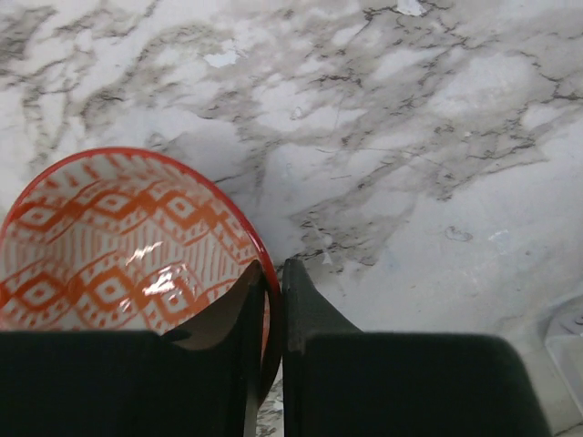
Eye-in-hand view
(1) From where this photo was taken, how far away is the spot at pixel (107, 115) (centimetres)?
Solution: 17.9
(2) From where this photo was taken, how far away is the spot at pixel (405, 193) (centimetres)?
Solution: 16.5
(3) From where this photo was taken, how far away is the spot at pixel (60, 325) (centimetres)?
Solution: 16.2
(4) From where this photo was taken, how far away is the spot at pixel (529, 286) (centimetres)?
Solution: 16.4
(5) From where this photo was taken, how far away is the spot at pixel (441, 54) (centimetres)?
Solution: 15.4
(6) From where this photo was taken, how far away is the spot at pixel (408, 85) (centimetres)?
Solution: 15.8
